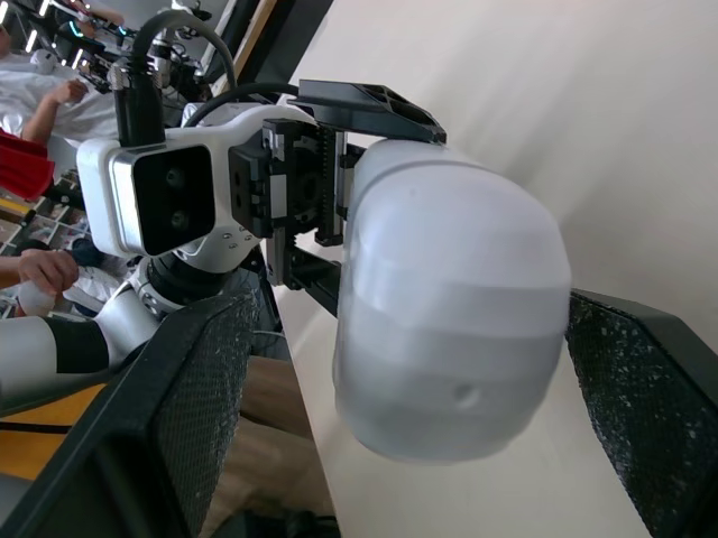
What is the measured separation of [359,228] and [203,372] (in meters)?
0.040

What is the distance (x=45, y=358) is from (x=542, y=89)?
14.32 inches

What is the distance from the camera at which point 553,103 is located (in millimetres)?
227

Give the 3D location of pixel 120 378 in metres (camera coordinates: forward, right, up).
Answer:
(0.063, -0.035, -0.016)

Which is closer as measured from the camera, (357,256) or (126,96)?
(357,256)

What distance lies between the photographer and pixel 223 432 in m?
0.079

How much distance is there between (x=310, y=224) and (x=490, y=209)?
0.129 metres

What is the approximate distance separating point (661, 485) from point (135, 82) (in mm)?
179

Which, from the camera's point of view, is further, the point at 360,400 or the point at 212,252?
the point at 212,252

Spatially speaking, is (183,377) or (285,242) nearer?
(183,377)

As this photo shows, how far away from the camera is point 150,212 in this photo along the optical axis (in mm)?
160

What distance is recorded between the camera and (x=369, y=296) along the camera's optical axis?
8.2 cm

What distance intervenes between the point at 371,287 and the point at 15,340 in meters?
0.327

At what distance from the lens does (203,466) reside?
70 millimetres

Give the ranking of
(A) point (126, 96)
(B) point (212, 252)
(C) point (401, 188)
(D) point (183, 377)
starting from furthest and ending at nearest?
(B) point (212, 252) > (A) point (126, 96) > (C) point (401, 188) > (D) point (183, 377)

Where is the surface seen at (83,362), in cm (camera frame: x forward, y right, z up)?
(31.2, -20.2, -6.8)

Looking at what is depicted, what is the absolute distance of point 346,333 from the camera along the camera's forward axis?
88 millimetres

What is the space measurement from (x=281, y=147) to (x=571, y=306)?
132 mm

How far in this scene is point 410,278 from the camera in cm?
7.8

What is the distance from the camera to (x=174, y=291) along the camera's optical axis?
0.987 ft

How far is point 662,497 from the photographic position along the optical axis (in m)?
0.064

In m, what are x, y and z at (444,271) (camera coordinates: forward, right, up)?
(0.077, 0.015, 0.000)

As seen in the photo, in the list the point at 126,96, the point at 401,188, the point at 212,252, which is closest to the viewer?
the point at 401,188
